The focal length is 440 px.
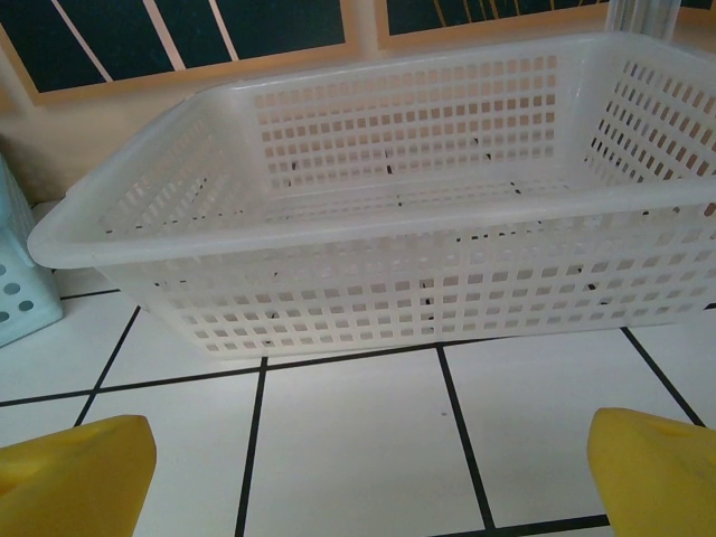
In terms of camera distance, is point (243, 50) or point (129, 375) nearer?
point (129, 375)

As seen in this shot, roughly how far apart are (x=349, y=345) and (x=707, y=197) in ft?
0.55

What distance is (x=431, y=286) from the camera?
0.656 feet

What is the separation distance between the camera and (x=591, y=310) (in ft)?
0.73

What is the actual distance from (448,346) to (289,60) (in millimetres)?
330

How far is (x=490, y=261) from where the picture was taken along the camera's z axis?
0.18 m

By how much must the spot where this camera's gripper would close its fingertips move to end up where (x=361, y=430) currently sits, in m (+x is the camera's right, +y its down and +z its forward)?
(0.000, 0.041, 0.118)

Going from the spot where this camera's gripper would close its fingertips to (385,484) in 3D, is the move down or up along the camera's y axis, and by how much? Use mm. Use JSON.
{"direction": "down", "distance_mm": 56}

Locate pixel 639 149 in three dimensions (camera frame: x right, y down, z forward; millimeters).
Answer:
(193, -85, 299)

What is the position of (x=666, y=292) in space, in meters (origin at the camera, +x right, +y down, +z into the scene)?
(0.148, 0.009, 0.210)

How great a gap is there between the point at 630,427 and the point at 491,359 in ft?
0.51

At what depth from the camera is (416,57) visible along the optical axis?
35.7cm

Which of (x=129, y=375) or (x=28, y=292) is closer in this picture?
(x=129, y=375)

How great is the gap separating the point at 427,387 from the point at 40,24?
467mm

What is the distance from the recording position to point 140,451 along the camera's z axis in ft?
0.30

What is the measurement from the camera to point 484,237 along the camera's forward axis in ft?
0.55

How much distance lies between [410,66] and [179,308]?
268 millimetres

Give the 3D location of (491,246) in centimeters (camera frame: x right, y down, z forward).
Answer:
(5.3, -1.0, 17.4)

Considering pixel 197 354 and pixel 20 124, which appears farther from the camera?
pixel 20 124

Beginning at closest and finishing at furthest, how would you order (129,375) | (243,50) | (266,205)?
(129,375)
(266,205)
(243,50)

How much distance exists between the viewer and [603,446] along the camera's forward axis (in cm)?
8.8

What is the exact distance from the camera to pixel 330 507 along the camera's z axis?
18.4 centimetres

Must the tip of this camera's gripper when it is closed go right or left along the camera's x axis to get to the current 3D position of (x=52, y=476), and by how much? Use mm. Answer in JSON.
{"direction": "left", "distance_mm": 49}

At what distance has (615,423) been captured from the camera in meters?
0.08

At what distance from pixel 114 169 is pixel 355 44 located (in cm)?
27.9

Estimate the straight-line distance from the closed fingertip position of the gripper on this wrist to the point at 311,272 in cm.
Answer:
10.2

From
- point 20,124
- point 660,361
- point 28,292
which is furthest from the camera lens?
point 20,124
